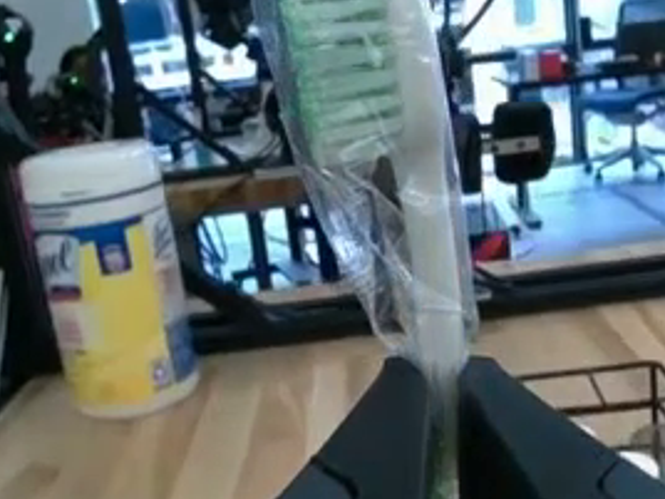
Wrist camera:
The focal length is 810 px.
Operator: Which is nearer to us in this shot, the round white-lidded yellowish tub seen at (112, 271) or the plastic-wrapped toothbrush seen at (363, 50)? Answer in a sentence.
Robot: Between the round white-lidded yellowish tub seen at (112, 271) and the plastic-wrapped toothbrush seen at (363, 50), the one closer to the camera is the plastic-wrapped toothbrush.
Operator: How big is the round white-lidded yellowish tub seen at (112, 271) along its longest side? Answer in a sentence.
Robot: The longest side of the round white-lidded yellowish tub seen at (112, 271) is approximately 8.3 inches.
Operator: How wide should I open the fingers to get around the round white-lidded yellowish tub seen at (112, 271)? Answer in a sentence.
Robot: A grasp on the round white-lidded yellowish tub seen at (112, 271) requires a jaw opening of about 4.0 inches.
